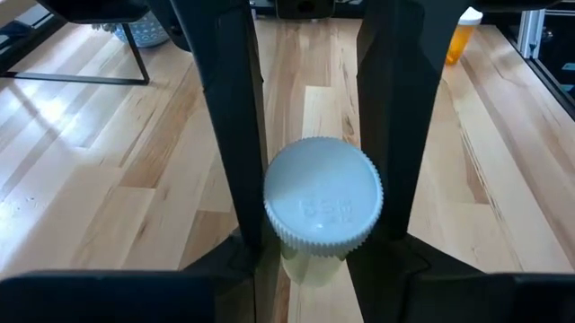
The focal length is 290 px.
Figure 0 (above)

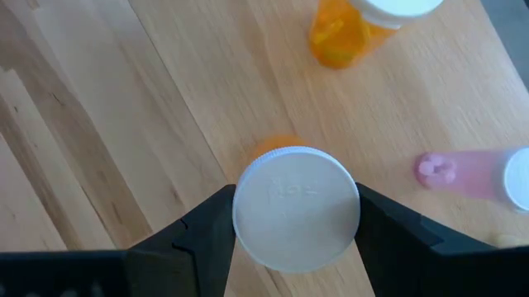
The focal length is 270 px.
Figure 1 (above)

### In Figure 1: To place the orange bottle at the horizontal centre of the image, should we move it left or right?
left

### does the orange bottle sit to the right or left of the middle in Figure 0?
right

